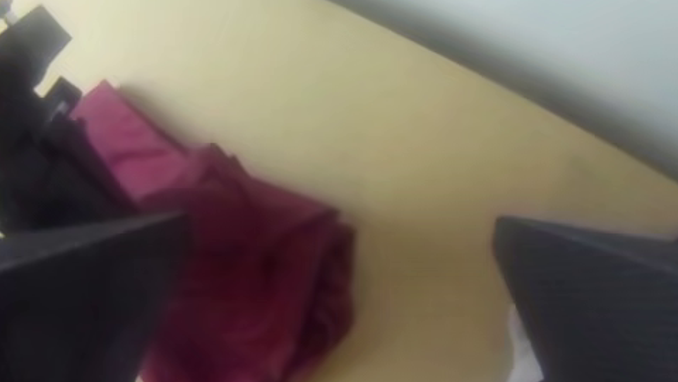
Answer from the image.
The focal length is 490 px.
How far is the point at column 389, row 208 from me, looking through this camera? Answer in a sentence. In camera coordinates, the point at column 389, row 208 has a depth of 40.0 centimeters.
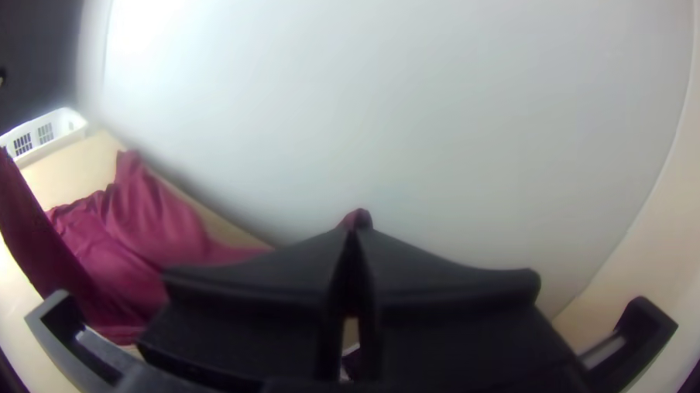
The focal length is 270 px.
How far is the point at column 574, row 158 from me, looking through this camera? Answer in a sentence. In camera coordinates, the point at column 574, row 158 has a depth of 37.0 centimeters.
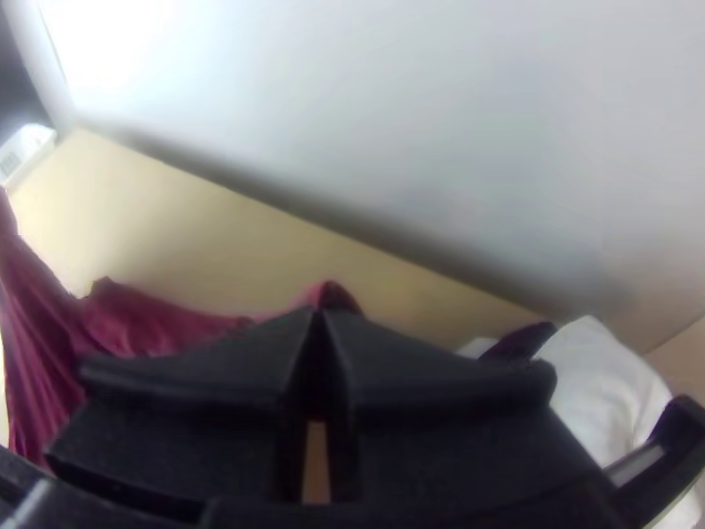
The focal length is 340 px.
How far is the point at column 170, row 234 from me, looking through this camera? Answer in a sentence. In camera coordinates, the point at column 170, row 234 has a depth of 45.4 centimeters.
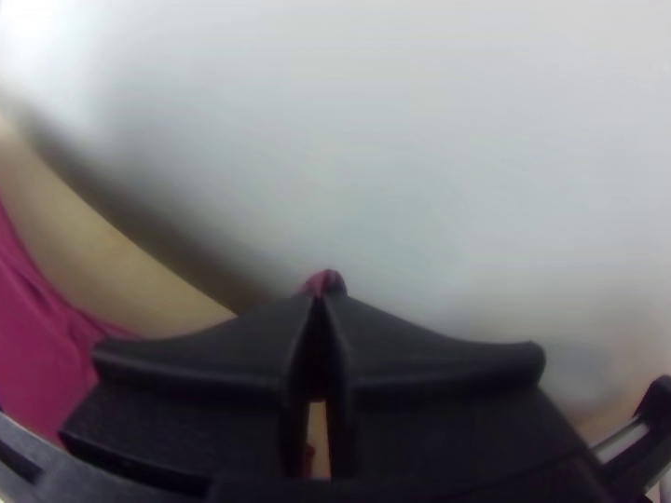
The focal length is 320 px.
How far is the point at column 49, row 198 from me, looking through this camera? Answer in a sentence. In camera coordinates, the point at column 49, row 198 has a depth of 21.2 centimeters.
